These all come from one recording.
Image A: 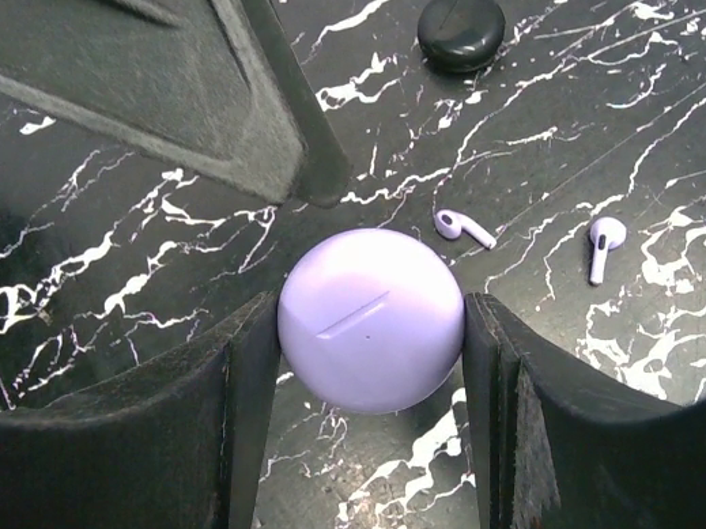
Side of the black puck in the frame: right.
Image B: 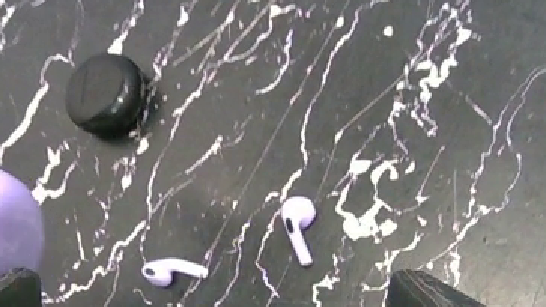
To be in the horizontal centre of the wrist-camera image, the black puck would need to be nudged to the right.
